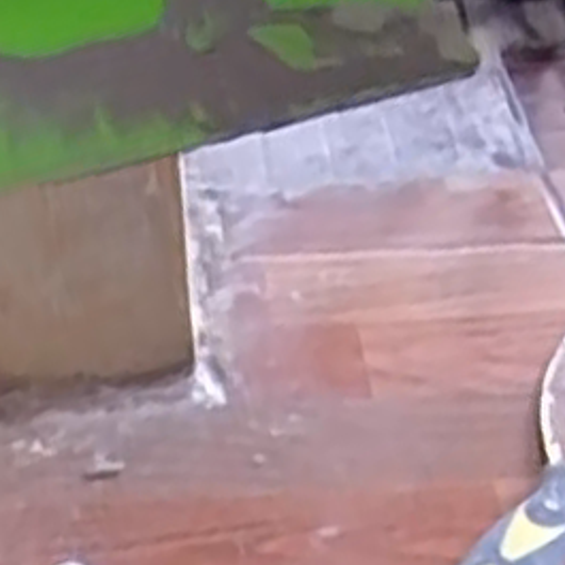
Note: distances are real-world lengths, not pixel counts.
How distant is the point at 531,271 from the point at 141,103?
0.46m

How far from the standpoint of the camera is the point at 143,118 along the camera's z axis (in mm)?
330

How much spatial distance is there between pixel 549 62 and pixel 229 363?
0.37 metres

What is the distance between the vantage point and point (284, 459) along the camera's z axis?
2.129 ft

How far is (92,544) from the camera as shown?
1.986 feet

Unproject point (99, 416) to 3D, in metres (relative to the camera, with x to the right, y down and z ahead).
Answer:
(-0.088, 0.064, 0.666)

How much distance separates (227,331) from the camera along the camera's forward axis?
2.351 ft

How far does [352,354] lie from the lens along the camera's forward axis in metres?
0.71

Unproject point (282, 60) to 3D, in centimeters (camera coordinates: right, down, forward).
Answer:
(0.0, -5.6, 34.5)

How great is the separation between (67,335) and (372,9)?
34.6 cm

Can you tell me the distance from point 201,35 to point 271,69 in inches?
0.80

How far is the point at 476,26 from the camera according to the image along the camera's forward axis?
977 millimetres

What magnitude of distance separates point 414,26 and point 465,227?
0.45 meters

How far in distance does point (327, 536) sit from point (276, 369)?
0.11 metres

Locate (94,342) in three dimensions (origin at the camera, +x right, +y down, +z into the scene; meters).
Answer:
(-0.091, 0.029, 0.666)

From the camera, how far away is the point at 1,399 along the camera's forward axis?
0.67 m

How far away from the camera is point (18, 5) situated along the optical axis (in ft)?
1.14

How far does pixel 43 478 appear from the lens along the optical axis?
0.63 meters
